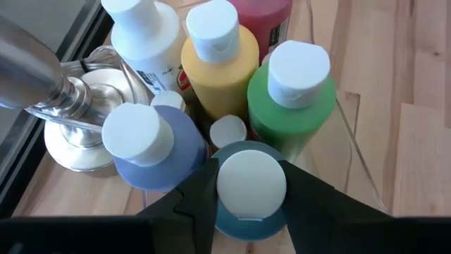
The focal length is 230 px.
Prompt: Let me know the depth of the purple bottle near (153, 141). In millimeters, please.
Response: Close to 100 millimeters.

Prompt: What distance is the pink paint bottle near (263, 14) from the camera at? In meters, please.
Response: The camera is 0.153 meters from the pink paint bottle near (263, 14).

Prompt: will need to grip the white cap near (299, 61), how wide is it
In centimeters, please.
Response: 2.5 centimeters wide.

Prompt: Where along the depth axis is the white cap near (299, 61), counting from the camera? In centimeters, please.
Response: Somewhere near 10.6 centimeters.

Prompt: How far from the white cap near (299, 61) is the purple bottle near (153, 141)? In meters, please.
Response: Roughly 0.076 meters.

